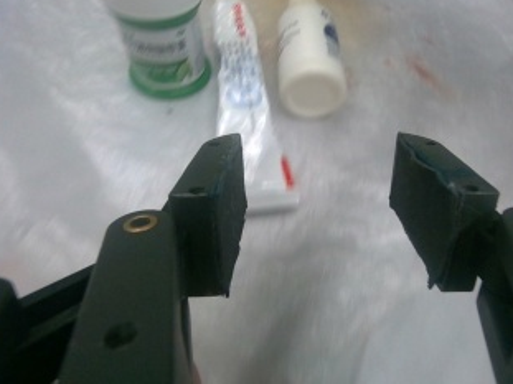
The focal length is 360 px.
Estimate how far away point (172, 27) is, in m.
0.143
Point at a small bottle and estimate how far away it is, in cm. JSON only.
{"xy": [310, 68], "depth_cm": 15.4}
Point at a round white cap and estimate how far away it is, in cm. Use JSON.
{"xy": [141, 4], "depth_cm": 13.0}
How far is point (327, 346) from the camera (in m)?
0.123
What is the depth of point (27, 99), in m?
0.160
